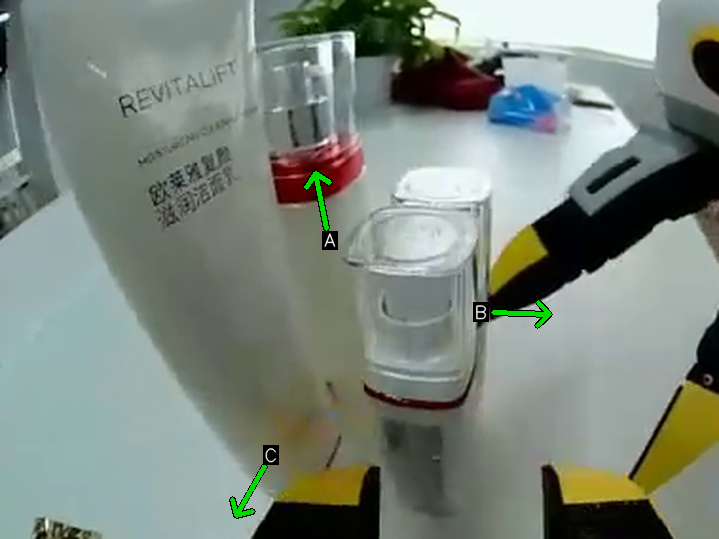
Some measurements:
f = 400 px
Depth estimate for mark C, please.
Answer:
15.1 cm
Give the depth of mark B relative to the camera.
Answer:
23.3 cm
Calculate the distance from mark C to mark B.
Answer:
21.4 cm
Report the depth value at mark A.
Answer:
11.5 cm
